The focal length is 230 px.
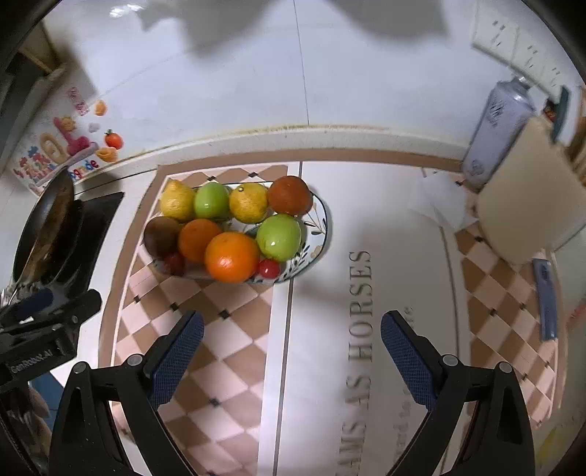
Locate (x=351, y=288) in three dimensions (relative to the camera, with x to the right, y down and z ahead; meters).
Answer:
(0.075, 0.050, 0.273)

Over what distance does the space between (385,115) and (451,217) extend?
0.204 m

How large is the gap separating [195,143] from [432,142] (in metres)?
0.465

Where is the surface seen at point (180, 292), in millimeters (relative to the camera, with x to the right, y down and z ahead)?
(-161, 64, 298)

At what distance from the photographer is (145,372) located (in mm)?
62

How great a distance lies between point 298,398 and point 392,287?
0.179m

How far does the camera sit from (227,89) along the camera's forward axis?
0.967ft

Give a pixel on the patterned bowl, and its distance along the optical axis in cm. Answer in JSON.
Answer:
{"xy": [318, 226], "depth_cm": 29.2}

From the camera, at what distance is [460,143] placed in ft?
1.047

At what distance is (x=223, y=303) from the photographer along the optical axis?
284 mm

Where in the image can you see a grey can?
[494, 129]

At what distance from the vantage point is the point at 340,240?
30.4 centimetres

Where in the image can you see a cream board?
[526,197]

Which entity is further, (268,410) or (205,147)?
(205,147)

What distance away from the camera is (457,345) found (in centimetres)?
21.5

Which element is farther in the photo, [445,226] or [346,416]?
[445,226]

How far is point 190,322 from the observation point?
98 mm

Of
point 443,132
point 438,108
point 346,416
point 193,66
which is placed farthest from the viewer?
point 443,132

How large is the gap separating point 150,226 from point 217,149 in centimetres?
22.0

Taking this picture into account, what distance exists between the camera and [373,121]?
0.332m
